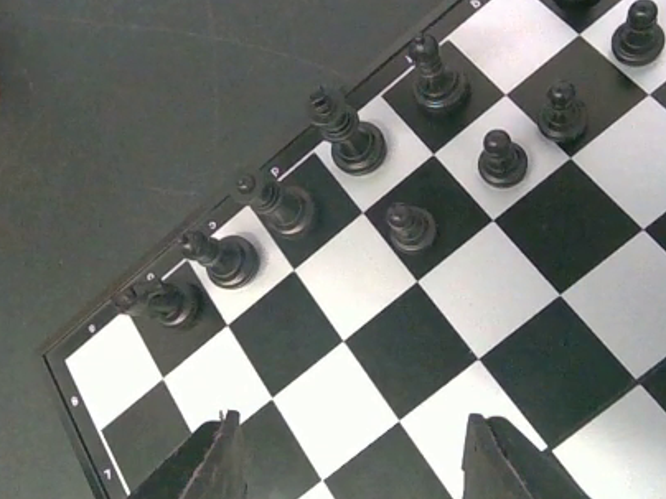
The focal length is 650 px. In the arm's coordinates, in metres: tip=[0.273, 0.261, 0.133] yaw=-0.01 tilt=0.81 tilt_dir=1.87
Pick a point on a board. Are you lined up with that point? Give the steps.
Board: pixel (655, 302)
Spot straight below the gripper: (462, 445)
Gap right in the image ≈ 0.059 m
Gap up in the image ≈ 0.039 m
Image right, in the arm's axes = (cos(yaw), sin(yaw)) = (cos(-0.01), sin(-0.01)) = (1.000, -0.010)
Image up, in the arm's axes = (-sin(yaw), cos(yaw)) = (0.010, 1.000)
Move = gap right · image right + gap up · image up = 0.059 · (1.000, -0.010) + 0.039 · (0.010, 1.000) = (0.059, 0.038) m
Goal = tip + move = (0.273, 0.261) + (0.059, 0.038) = (0.332, 0.299) m
Length of the move = √(0.059² + 0.038²) = 0.070 m
Lined up (within 0.02 m)? 0.070 ≥ 0.02, so no
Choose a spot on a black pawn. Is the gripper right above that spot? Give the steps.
Black pawn: pixel (640, 38)
Spot straight below the gripper: (462, 445)
Gap right in the image ≈ 0.065 m
Gap up in the image ≈ 0.120 m
Image right, in the arm's axes = (cos(yaw), sin(yaw)) = (cos(-0.01), sin(-0.01)) = (1.000, -0.010)
Image up, in the arm's axes = (-sin(yaw), cos(yaw)) = (0.010, 1.000)
Move = gap right · image right + gap up · image up = 0.065 · (1.000, -0.010) + 0.120 · (0.010, 1.000) = (0.066, 0.119) m
Goal = tip + move = (0.273, 0.261) + (0.066, 0.119) = (0.339, 0.380) m
Length of the move = √(0.066² + 0.119²) = 0.136 m
Lined up (within 0.02 m)? 0.136 ≥ 0.02, so no
